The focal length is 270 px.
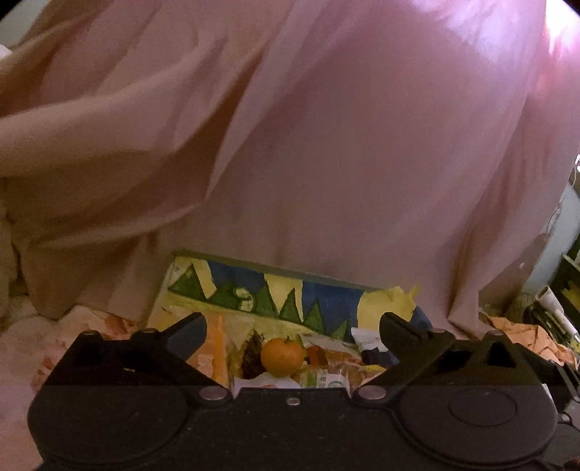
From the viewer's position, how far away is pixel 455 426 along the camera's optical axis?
0.042 meters

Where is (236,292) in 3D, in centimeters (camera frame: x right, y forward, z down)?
(-6.9, 32.3, 5.1)

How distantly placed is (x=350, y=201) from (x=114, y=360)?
357mm

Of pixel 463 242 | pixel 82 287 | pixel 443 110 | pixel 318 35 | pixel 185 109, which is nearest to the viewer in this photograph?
pixel 185 109

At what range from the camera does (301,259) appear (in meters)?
0.401

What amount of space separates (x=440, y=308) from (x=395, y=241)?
25.7 centimetres

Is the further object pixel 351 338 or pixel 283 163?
pixel 283 163

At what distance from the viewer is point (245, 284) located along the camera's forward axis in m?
0.335

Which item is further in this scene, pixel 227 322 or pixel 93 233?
pixel 93 233

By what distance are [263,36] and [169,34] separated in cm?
11.6

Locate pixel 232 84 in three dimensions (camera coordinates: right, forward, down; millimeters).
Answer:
(-64, 245, -177)

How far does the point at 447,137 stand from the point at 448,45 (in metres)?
0.158

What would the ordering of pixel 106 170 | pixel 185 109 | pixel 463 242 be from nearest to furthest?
1. pixel 106 170
2. pixel 185 109
3. pixel 463 242

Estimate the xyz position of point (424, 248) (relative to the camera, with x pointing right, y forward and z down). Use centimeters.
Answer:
(23.9, 45.5, -0.3)

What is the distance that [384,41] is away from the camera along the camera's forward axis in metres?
0.301

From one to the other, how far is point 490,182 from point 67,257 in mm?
738

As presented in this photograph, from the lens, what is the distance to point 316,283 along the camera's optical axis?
1.223ft

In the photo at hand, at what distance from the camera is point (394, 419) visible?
0.160ft

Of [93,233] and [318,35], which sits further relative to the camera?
[318,35]

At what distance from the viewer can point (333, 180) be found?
0.372 metres

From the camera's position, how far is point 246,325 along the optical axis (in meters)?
0.237

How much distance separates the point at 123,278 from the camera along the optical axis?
265 mm

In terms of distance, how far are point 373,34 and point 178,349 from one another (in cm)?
45.0
